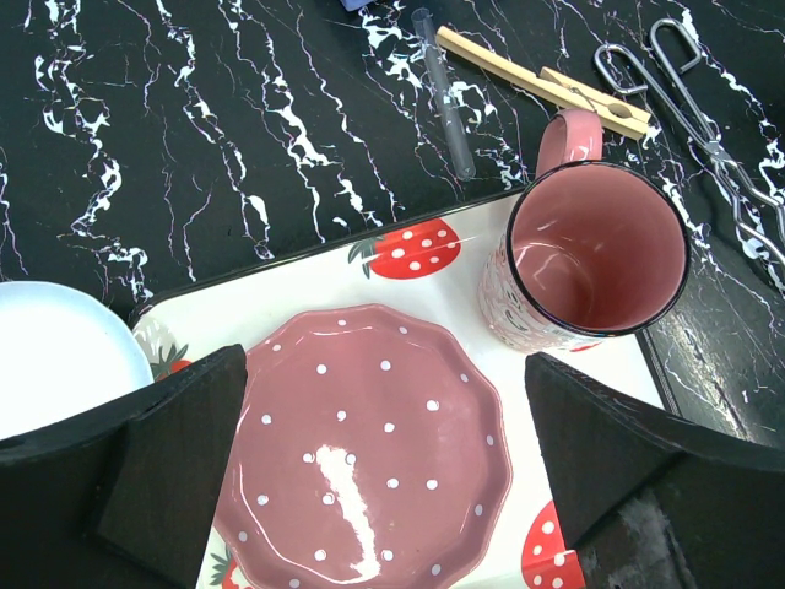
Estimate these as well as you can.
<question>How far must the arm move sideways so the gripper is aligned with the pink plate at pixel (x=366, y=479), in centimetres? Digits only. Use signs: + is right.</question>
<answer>-1.7</answer>
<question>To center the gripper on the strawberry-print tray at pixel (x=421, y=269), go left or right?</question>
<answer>right</answer>
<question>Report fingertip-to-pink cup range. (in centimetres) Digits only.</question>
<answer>22.1</answer>
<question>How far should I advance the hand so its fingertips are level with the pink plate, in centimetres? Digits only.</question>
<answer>3.1</answer>
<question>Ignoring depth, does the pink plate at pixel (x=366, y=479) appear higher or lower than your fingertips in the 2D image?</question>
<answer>lower</answer>
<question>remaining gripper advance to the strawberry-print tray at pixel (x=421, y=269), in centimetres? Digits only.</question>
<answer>16.0</answer>
